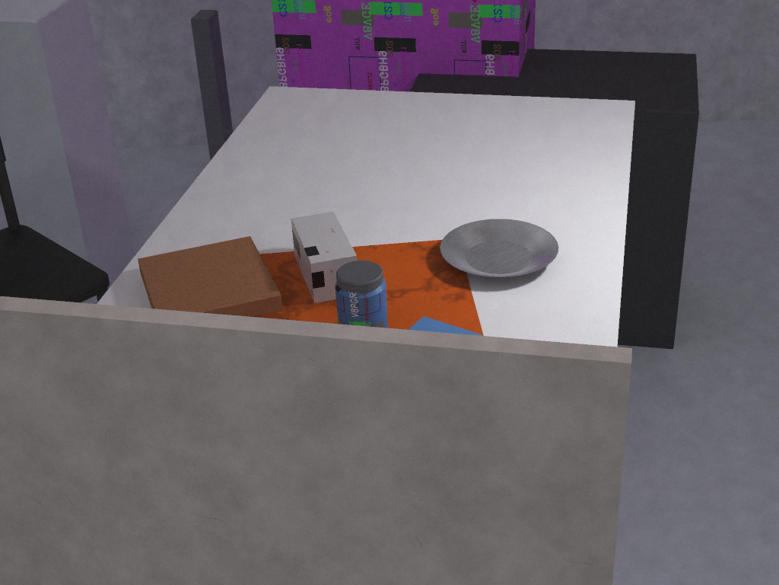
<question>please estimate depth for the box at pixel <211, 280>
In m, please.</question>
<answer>Approx. 1.59 meters.</answer>
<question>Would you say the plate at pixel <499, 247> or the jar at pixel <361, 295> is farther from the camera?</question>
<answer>The plate.</answer>
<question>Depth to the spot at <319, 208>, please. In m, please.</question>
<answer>Approx. 1.83 meters.</answer>
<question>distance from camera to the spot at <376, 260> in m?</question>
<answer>Approx. 1.68 meters.</answer>
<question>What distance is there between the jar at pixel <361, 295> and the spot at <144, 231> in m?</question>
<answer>Approx. 2.44 meters.</answer>
